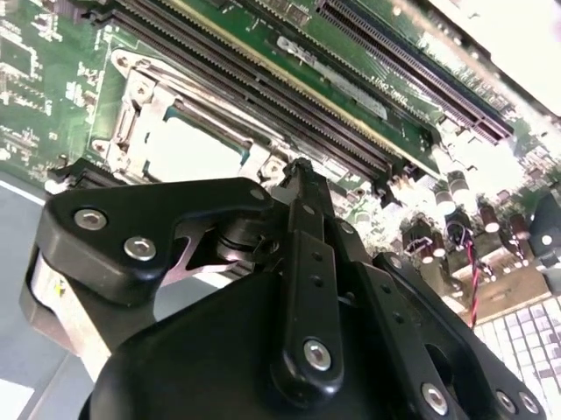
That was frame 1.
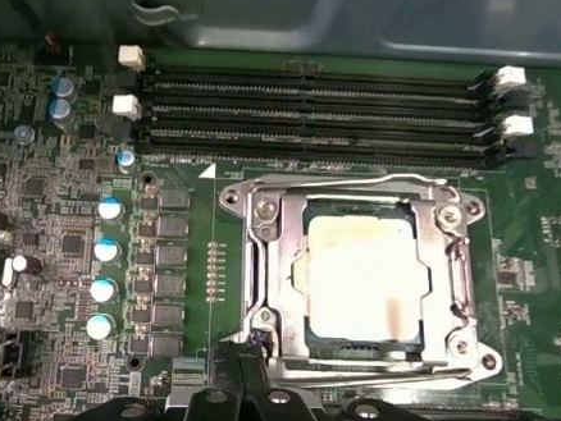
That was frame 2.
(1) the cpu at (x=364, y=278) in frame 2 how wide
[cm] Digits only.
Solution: 4.8
